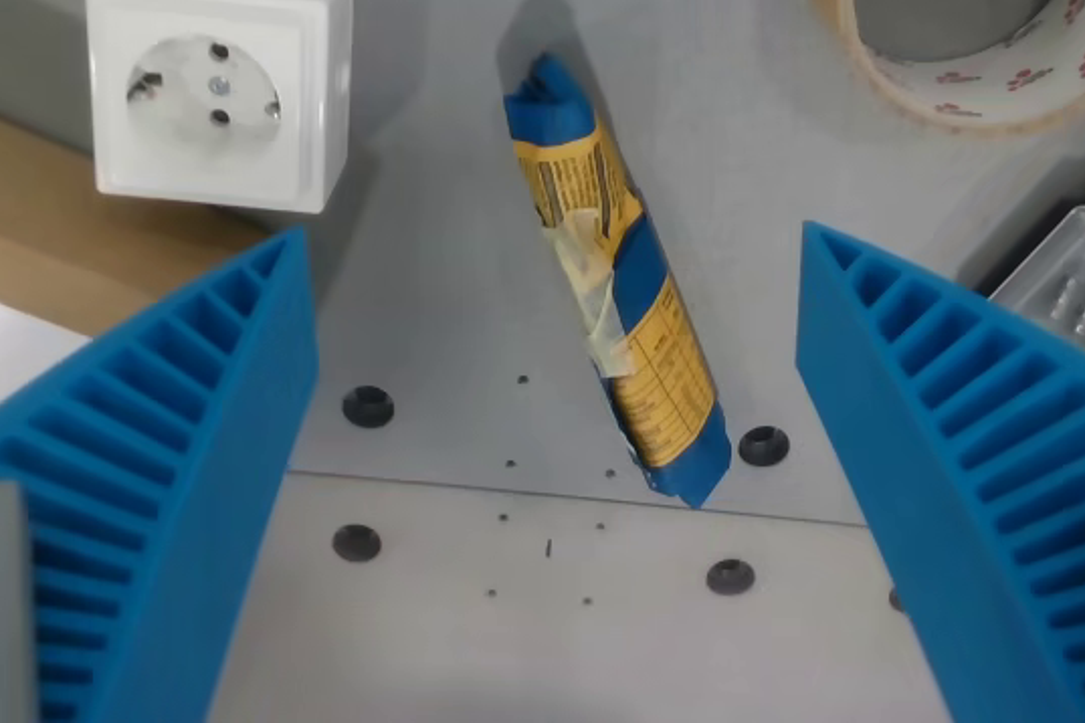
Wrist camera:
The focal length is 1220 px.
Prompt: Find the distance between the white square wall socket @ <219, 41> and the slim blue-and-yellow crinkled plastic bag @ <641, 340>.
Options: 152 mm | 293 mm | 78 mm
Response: 152 mm

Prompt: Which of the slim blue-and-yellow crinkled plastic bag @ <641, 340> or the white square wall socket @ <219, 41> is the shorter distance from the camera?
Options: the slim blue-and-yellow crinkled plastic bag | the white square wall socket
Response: the white square wall socket

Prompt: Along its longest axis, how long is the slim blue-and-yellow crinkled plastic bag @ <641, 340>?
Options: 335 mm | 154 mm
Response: 154 mm

